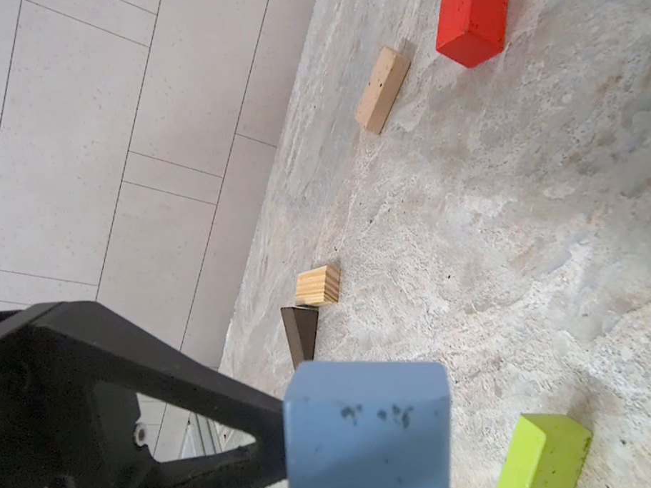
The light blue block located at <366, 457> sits 8.2 centimeters from the camera.
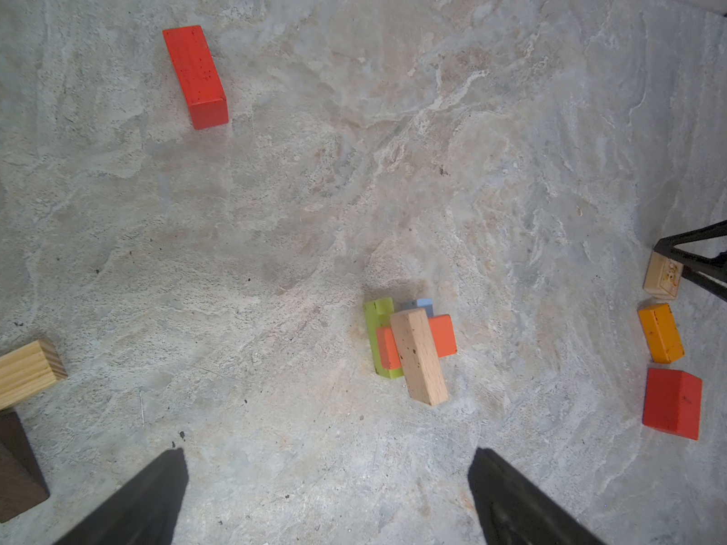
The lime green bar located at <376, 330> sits 24.1 centimeters from the camera.
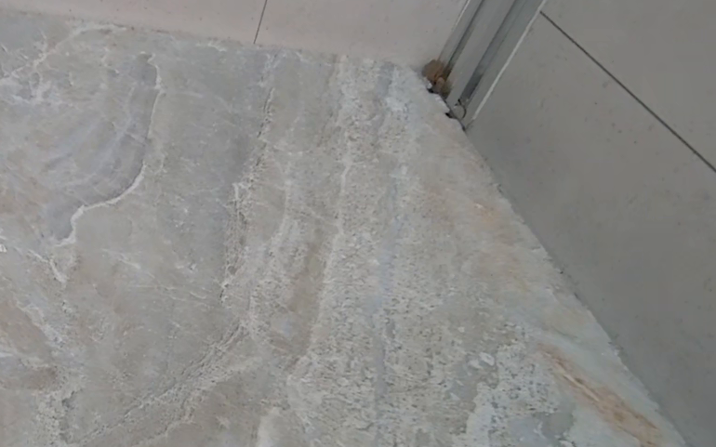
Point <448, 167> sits 40.1 centimeters from the camera.
